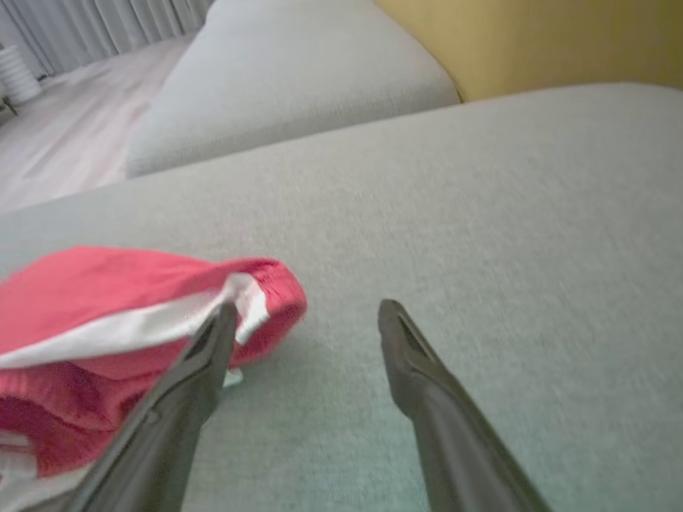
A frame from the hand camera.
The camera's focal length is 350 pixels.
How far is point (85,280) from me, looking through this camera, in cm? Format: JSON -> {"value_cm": 17.3}
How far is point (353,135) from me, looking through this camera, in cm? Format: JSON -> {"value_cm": 37.4}
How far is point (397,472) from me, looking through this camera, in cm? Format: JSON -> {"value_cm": 15.0}
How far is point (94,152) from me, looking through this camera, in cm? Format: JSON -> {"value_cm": 151.6}
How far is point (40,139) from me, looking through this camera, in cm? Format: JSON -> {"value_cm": 181.9}
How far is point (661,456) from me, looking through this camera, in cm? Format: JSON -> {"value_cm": 14.4}
